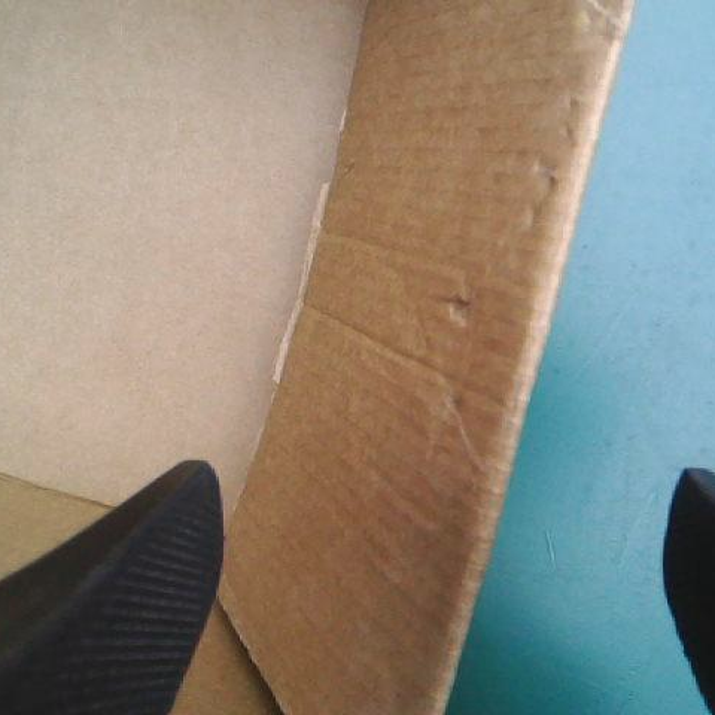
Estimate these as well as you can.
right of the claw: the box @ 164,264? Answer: Nope.
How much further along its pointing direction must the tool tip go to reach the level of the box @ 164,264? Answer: 12.4 centimetres.
